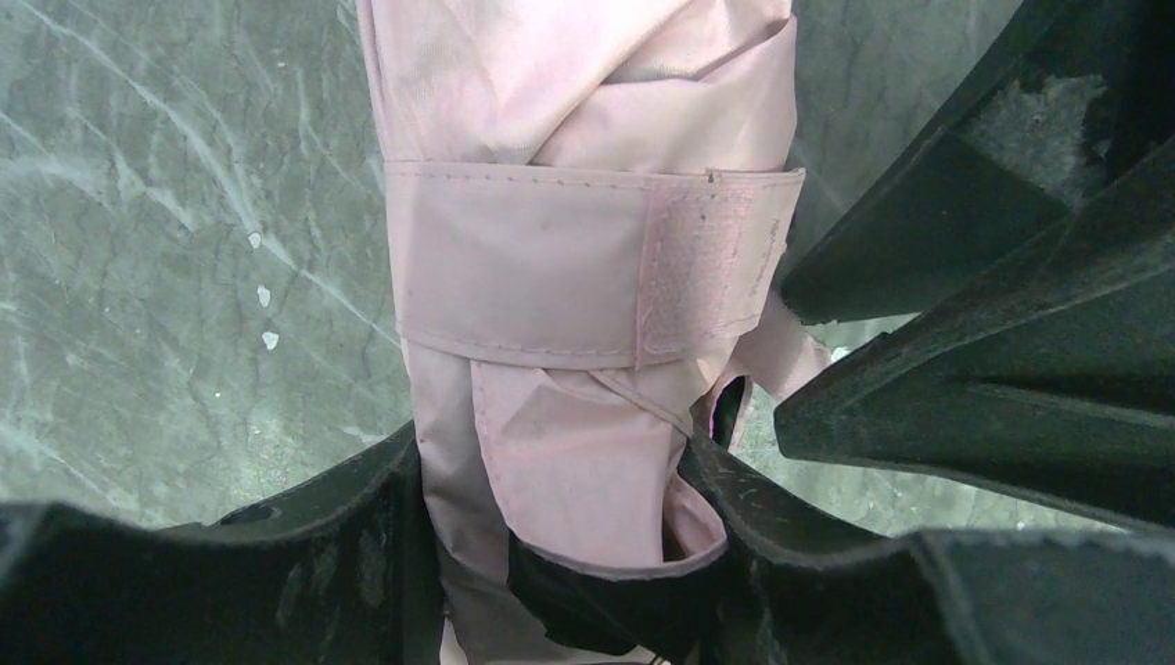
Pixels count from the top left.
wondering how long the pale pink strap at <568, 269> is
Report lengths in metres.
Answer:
It's about 0.065 m long.
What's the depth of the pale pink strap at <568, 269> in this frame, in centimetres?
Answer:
The depth is 8.8 cm.
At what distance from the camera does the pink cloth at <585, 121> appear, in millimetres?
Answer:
Approximately 82 mm.
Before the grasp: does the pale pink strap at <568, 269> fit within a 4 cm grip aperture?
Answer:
Yes
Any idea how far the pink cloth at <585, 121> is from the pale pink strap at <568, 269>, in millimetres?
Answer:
About 21 mm apart.
